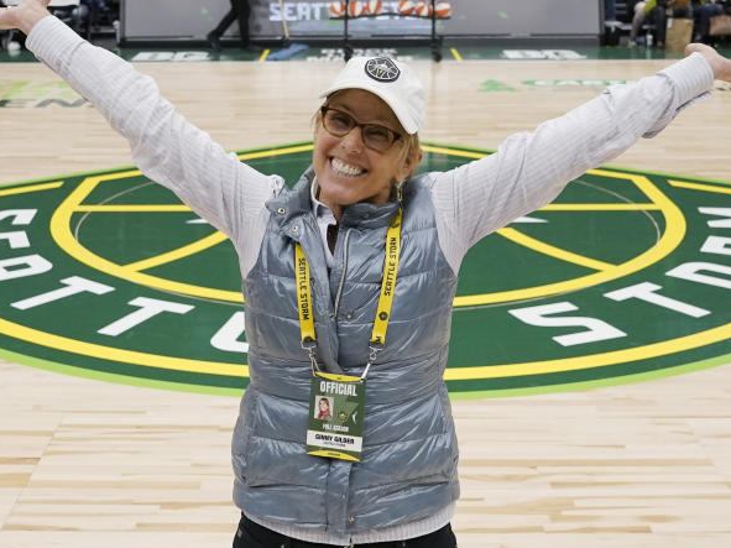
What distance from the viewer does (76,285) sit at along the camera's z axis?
6.41 metres

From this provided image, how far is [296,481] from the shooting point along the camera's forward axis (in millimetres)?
2073

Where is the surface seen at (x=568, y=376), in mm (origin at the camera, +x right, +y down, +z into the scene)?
(836, 423, 5236)

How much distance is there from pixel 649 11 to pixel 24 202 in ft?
36.5

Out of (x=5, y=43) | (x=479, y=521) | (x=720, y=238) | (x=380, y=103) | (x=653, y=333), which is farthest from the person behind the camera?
(x=5, y=43)

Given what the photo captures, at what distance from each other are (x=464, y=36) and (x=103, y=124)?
6.79 meters

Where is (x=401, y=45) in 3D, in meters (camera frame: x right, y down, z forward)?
(0.46, -2.92, 16.06)

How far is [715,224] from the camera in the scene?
759 centimetres

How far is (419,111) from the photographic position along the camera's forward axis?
210cm

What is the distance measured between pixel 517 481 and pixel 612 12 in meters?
13.9

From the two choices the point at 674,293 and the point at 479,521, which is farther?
the point at 674,293

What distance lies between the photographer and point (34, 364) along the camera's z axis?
5.39 metres

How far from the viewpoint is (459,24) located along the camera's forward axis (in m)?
16.5

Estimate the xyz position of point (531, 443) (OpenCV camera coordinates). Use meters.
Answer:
(0.60, 0.61, 4.57)

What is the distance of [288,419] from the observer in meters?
2.08

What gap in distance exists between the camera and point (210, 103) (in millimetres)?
11958

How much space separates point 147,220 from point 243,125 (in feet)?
10.4

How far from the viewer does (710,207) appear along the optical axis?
799 cm

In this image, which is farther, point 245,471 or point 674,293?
point 674,293

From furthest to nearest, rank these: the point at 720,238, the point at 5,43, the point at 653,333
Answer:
the point at 5,43, the point at 720,238, the point at 653,333

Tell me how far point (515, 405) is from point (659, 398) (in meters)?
0.58

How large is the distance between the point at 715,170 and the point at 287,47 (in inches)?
327

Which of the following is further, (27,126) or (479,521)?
(27,126)
